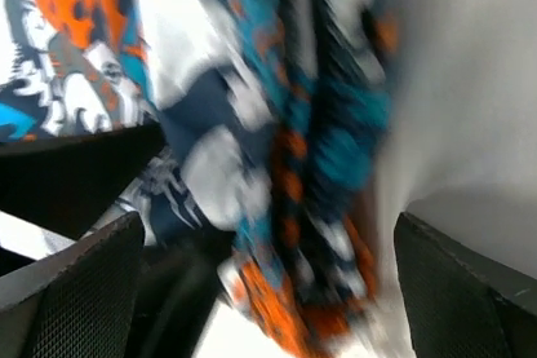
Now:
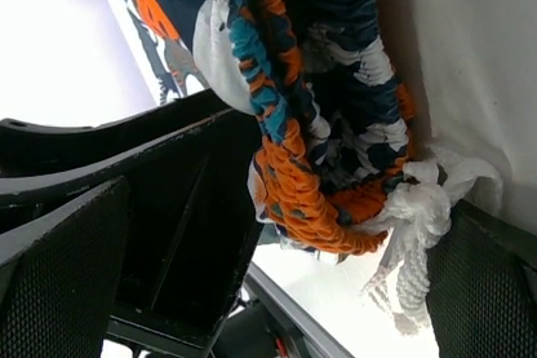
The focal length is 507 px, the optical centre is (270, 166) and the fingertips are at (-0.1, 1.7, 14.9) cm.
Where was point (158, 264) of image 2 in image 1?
[138, 349]
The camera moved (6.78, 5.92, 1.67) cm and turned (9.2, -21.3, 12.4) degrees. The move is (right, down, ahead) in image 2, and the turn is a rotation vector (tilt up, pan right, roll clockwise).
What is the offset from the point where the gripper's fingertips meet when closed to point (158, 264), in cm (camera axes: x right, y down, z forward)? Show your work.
In image 1: (138, 349)
Lens distortion: small
Corrected for the turn = (138, 349) rotated by (-9.2, 21.3, -12.4) degrees = (380, 450)
Shift in x = 380 - 158 = 222 px
Pixels from centre = 380 - 270 = 110 px
Depth = (focal length · move right - pixels from centre · move ahead) / shift = (507 · 6.78 - 110 · 1.67) / 222 = (3437.46 - 183.7) / 222 = 3253.76 / 222 = 14.7 cm
Right of the camera = (x - centre x) · depth / focal length = (158 - 270) · 14.7 / 507 = -3.2 cm
Down from the camera = (y - centre y) · depth / focal length = (264 - 166) · 14.7 / 507 = 2.8 cm
Offset = (right, down, depth) - fingertips = (-3.2, 2.8, 14.7) - (-0.1, 1.7, 14.9) = (-3.1, 1.1, -0.2) cm
Would closing now pinch that exact spot? maybe
